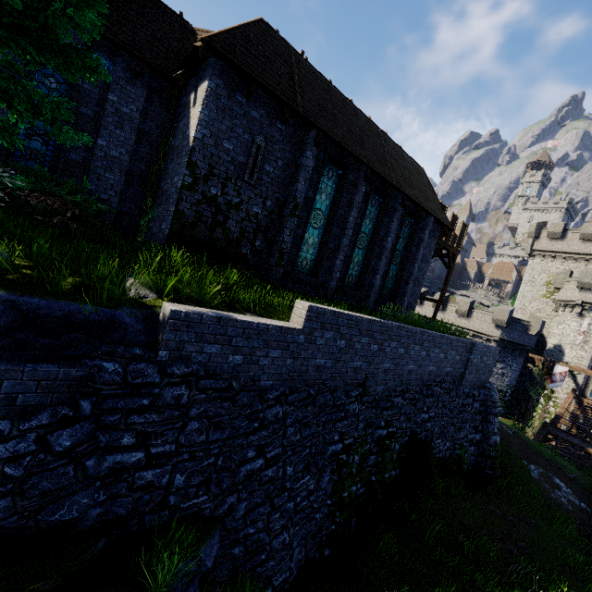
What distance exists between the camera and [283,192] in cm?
1109

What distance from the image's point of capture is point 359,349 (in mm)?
8422

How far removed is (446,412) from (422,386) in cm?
242

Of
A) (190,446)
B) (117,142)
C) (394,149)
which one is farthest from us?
(394,149)

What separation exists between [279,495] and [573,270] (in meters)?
43.5

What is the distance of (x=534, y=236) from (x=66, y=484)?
4812 cm

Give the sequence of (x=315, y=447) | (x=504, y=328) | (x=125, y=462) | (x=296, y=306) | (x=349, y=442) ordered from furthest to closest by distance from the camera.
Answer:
(x=504, y=328) → (x=349, y=442) → (x=315, y=447) → (x=296, y=306) → (x=125, y=462)

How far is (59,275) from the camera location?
550 centimetres

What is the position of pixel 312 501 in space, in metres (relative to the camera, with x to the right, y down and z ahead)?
(0.42, 5.35, 7.69)

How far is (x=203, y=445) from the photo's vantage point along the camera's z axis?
575 cm

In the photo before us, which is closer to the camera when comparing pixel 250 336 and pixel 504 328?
pixel 250 336

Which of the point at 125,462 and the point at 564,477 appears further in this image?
the point at 564,477

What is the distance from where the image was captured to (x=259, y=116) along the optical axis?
991 centimetres

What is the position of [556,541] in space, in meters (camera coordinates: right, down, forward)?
(10.25, 9.67, 11.66)

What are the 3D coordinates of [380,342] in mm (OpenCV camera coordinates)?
(2567, 1417, 8977)

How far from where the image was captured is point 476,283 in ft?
241

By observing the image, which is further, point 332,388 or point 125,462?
point 332,388

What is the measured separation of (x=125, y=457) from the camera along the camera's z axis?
4781mm

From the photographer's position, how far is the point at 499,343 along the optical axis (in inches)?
1286

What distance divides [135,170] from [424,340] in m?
12.0

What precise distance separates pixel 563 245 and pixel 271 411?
44.1 m

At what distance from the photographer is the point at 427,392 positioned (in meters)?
11.4

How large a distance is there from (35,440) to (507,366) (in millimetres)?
39636
